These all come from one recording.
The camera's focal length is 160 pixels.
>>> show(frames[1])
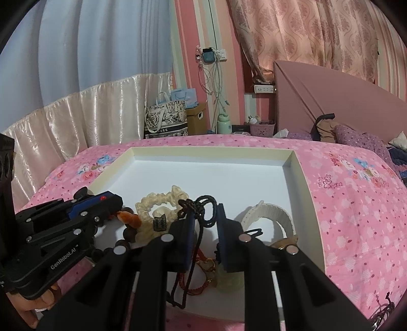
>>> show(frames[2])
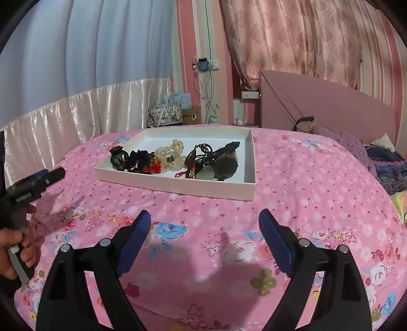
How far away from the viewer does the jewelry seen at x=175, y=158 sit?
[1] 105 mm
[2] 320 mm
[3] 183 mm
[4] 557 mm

2

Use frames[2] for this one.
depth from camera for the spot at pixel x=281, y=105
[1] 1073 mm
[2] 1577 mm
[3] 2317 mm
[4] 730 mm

1

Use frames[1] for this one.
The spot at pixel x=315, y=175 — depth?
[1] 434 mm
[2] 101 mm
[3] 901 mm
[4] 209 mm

4

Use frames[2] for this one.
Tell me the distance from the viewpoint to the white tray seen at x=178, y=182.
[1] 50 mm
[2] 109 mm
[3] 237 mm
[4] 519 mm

3

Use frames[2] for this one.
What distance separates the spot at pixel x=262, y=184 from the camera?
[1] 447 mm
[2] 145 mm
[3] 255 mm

3

